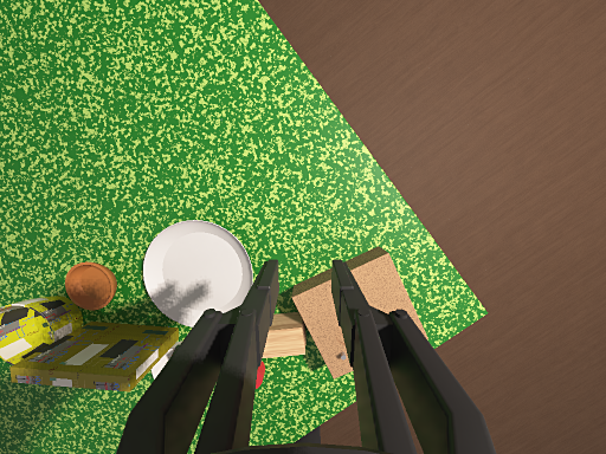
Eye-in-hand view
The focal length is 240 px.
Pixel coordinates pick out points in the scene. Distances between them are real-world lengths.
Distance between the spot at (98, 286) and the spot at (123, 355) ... 0.14 metres
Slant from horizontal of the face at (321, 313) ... 0 degrees
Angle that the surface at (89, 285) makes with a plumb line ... 89 degrees
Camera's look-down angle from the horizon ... 83 degrees
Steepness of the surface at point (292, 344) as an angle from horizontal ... 0 degrees
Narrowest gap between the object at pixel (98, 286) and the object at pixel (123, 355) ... 0.03 metres
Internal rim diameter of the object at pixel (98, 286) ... 0.08 metres
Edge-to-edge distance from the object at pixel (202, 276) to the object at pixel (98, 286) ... 0.05 metres
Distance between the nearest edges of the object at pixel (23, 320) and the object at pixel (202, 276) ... 0.14 metres
